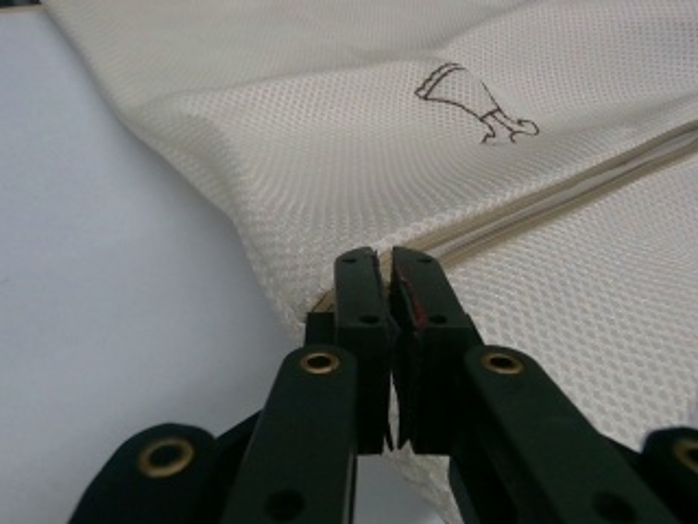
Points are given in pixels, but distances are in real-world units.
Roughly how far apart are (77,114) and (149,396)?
173 millimetres

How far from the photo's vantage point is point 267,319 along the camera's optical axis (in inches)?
7.84

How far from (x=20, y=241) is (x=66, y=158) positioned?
0.055m

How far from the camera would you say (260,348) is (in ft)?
0.625

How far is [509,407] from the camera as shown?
0.062 metres

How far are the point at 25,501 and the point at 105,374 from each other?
45mm

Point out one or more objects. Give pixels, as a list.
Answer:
- beige zipper (596,164)

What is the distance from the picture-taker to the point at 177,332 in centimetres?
18.8

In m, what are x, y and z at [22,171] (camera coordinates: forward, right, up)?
(0.223, -0.158, 0.044)

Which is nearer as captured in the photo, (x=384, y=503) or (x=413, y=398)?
(x=413, y=398)

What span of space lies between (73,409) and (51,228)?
0.288 feet

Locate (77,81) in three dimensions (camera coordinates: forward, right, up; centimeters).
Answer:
(27.1, -15.9, 10.5)

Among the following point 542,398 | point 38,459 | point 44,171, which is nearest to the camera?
point 542,398

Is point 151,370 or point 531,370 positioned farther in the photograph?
point 151,370

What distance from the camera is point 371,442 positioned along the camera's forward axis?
0.266 ft

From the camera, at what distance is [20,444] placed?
0.498 ft

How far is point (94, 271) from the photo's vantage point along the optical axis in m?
0.197

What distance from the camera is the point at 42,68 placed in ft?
0.895
